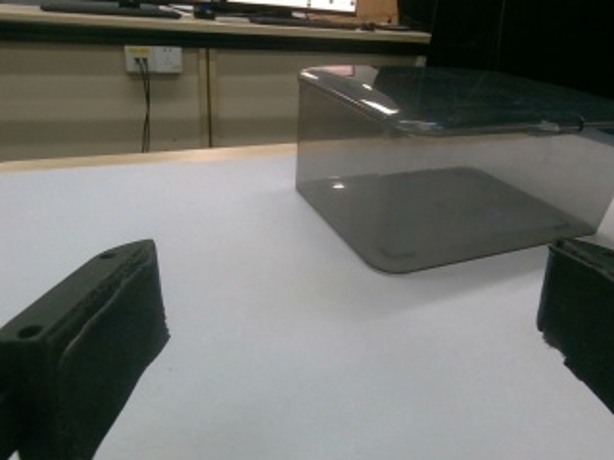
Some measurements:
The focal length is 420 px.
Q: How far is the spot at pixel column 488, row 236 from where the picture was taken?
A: 0.289 meters
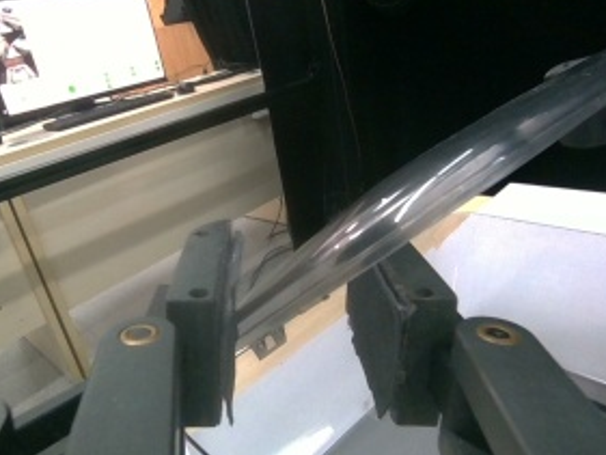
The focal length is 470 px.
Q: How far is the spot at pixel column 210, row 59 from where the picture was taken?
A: 2.039 meters
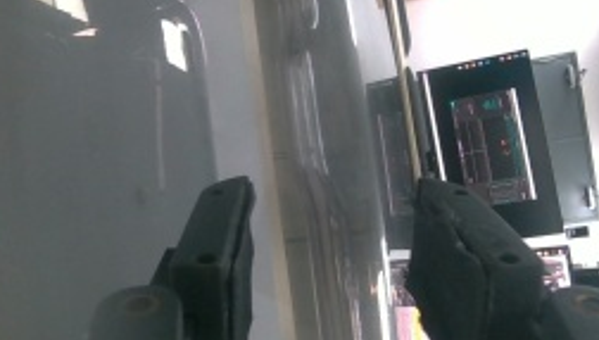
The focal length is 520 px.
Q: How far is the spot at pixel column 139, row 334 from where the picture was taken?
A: 0.061 meters
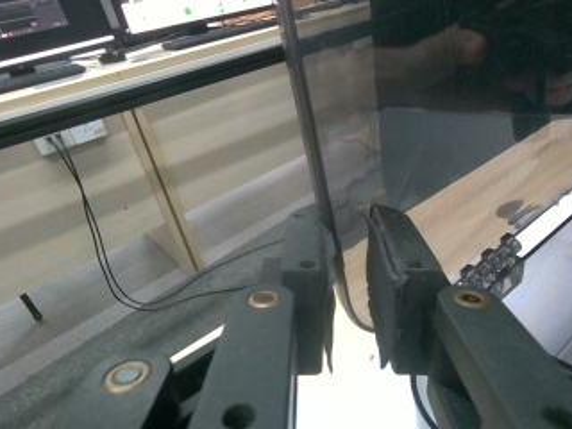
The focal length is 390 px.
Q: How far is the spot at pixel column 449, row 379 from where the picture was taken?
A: 0.069 meters
